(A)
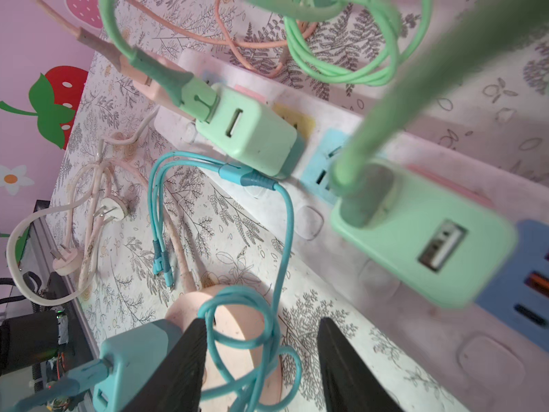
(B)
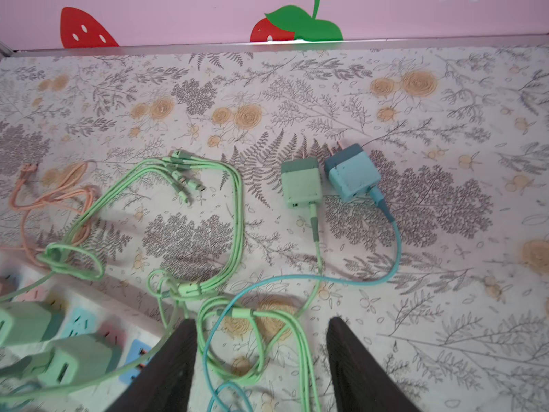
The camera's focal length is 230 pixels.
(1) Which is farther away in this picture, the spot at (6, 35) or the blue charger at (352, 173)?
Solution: the spot at (6, 35)
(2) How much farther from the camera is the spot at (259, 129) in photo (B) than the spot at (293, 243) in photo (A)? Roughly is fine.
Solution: 18 cm
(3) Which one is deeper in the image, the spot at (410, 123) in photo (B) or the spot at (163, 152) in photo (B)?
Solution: the spot at (163, 152) in photo (B)
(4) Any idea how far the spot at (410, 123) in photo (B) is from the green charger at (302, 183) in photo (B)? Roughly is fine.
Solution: 15 cm
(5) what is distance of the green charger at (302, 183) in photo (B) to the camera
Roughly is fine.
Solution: 25 cm
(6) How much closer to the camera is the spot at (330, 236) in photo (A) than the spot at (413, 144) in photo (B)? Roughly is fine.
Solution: 15 cm
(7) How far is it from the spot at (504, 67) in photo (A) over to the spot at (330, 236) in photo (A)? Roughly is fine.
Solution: 11 cm
